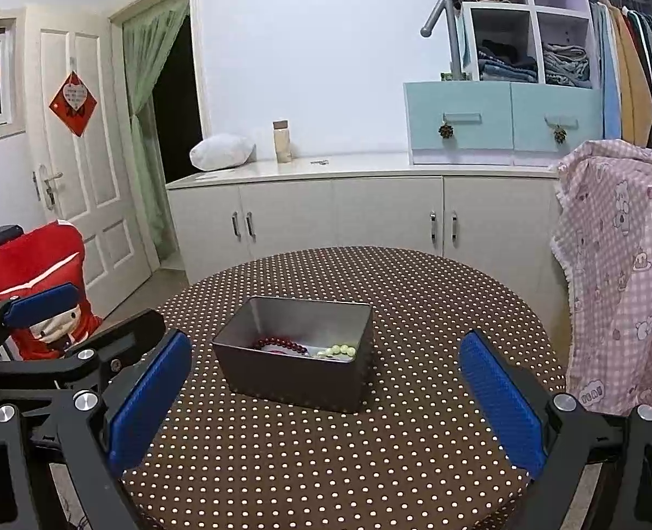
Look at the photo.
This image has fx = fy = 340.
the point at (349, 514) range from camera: 20 cm
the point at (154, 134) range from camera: 225 cm
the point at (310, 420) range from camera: 29 cm
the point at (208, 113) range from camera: 165 cm
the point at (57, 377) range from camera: 8 cm
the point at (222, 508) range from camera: 21 cm
